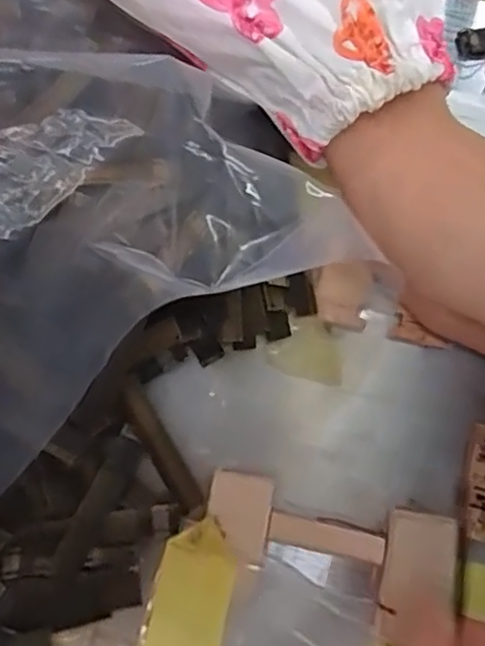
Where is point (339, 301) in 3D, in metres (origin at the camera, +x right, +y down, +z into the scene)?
(0.036, -0.009, 0.232)

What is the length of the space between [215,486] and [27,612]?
0.227 feet

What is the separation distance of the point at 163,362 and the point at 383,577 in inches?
3.95

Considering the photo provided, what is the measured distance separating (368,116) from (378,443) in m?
0.114

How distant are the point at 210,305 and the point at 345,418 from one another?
2.48 inches

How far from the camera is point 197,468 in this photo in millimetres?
229

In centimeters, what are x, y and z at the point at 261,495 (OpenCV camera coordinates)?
(0.7, 5.6, 22.6)

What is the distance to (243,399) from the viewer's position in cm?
23.4

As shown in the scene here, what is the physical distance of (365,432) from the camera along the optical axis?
0.232m

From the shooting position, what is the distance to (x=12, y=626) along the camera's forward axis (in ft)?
0.722

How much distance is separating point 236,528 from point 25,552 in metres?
0.070

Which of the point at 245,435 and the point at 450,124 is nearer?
the point at 450,124

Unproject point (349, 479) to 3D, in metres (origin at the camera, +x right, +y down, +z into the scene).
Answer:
(0.038, 0.052, 0.230)

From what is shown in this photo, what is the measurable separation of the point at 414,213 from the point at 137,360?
0.346ft

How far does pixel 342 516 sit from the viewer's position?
22.8 centimetres

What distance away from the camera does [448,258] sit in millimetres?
188

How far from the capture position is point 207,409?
0.233 metres

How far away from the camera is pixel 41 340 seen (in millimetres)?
215

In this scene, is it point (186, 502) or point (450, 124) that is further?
point (186, 502)

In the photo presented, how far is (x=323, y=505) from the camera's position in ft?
0.751
